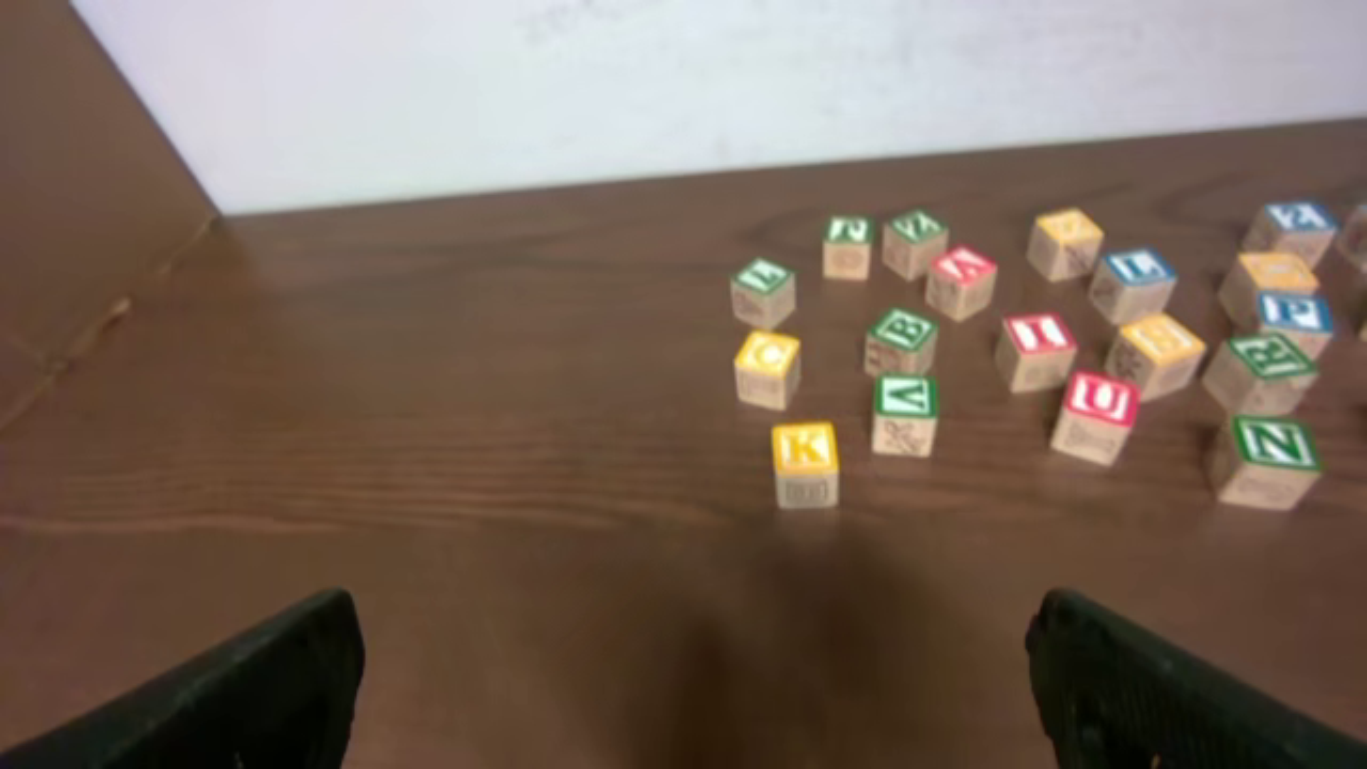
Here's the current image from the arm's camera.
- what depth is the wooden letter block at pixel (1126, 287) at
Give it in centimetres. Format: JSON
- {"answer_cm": 39.0}
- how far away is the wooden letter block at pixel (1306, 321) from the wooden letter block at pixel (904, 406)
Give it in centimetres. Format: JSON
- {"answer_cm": 21.3}
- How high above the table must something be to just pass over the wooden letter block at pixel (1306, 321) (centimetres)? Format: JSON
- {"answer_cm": 3.0}
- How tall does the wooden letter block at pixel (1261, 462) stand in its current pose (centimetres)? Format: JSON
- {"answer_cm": 3.1}
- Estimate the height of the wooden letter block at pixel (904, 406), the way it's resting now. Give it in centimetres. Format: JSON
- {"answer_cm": 3.1}
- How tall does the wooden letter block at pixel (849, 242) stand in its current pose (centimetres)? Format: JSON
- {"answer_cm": 3.1}
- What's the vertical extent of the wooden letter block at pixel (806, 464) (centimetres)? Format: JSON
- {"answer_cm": 3.1}
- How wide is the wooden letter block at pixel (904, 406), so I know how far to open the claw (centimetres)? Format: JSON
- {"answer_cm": 3.0}
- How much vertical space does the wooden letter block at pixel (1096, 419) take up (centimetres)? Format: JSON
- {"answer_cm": 3.1}
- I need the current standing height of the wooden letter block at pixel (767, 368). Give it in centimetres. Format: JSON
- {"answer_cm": 3.1}
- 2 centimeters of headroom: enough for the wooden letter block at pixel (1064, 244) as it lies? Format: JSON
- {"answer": false}
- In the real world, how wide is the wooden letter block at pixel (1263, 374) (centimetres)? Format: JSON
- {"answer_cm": 4.6}
